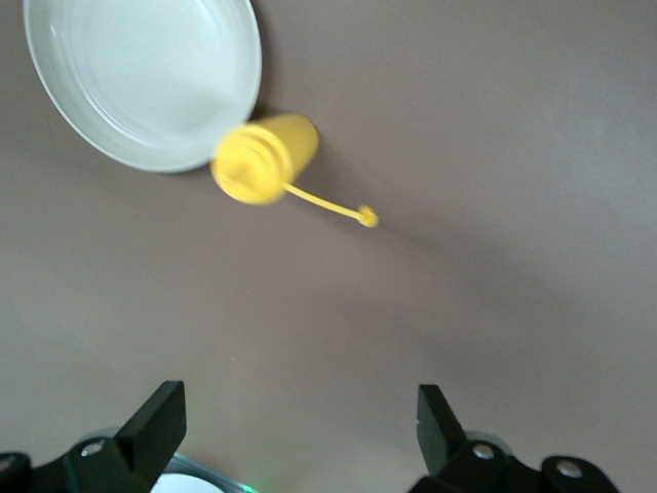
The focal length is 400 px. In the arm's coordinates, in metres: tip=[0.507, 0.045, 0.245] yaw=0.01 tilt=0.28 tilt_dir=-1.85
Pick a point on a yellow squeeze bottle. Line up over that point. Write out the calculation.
Yellow squeeze bottle: at (259, 159)
Going straight down, the gripper lands at: (337, 215)
Offset right in the image ≈ -0.036 m
Offset up in the image ≈ 0.079 m
Image right, in the arm's axes = (cos(yaw), sin(yaw)) = (cos(0.01), sin(0.01)) = (1.000, 0.010)
Image up, in the arm's axes = (-sin(yaw), cos(yaw)) = (-0.010, 1.000)
Move = offset right × image right + offset up × image up = -0.036 × (1.000, 0.010) + 0.079 × (-0.010, 1.000) = (-0.037, 0.079) m
New position = tip + move = (0.507, 0.045) + (-0.037, 0.079) = (0.470, 0.124) m
Length of the move = √((-0.037)² + 0.079²) = 0.087 m
Already lined up (within 0.02 m)? 0.087 ≥ 0.02, so no
